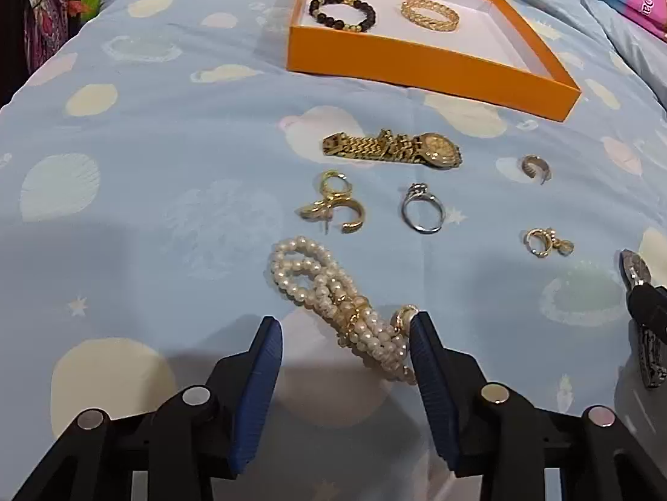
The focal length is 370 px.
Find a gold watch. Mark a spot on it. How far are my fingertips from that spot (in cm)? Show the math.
Where the fingertips would meet: pixel (341, 324), depth ~ 13.1 cm
Gold watch: pixel (431, 149), depth ~ 18.7 cm
Forward = object depth - fingertip depth = 18.7 - 13.1 = 5.6 cm
Right of the fingertips ~ 4.7 cm
Down from the fingertips ~ -7.5 cm
Distance = sqrt(forward**2 + right**2 + down**2) = sqrt(5.6**2 + 4.7**2 + (-7.5)**2) = 10.5 cm
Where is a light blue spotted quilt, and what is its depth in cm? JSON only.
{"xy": [88, 256], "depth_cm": 12.8}
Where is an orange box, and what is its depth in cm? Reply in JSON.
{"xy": [441, 65], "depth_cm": 20.8}
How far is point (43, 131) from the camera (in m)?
0.162
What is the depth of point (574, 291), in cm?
15.3
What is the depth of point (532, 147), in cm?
20.7
